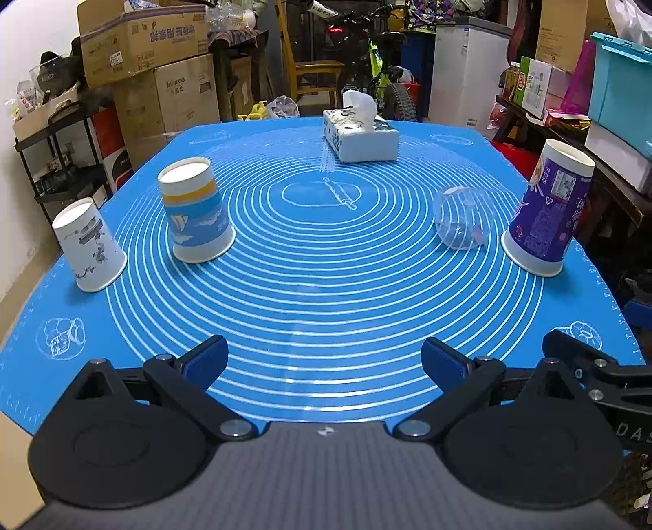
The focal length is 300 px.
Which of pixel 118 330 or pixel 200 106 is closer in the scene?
pixel 118 330

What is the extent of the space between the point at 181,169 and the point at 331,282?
0.164m

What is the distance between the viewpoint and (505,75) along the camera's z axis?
3.079 ft

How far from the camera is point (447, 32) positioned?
1.203 metres

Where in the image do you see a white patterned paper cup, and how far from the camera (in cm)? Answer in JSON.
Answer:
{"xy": [88, 245], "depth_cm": 21.6}

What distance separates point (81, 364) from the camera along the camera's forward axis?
0.179 meters

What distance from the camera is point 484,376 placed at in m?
0.078

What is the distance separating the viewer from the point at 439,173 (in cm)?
39.9

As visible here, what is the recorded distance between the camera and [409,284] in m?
0.246

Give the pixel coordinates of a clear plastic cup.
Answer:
(458, 221)

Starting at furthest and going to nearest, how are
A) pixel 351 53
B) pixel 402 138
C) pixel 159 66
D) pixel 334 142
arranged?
pixel 351 53 > pixel 159 66 > pixel 402 138 > pixel 334 142

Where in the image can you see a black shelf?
(52, 158)

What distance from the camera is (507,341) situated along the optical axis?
199 millimetres

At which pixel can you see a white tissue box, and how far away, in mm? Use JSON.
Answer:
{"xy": [361, 136], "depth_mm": 390}

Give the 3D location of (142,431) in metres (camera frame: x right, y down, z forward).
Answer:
(-0.040, 0.036, 0.050)

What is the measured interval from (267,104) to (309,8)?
815 mm

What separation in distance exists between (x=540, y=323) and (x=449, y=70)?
1628 millimetres

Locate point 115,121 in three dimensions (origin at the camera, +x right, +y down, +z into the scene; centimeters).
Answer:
(-79.2, -54.3, 84.3)

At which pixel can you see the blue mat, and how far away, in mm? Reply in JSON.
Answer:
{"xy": [326, 293], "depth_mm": 240}

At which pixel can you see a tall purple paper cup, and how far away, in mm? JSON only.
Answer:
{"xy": [547, 210], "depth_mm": 216}

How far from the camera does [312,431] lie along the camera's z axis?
0.059 meters

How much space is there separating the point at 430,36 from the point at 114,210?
2.037m

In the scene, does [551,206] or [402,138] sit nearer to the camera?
[551,206]
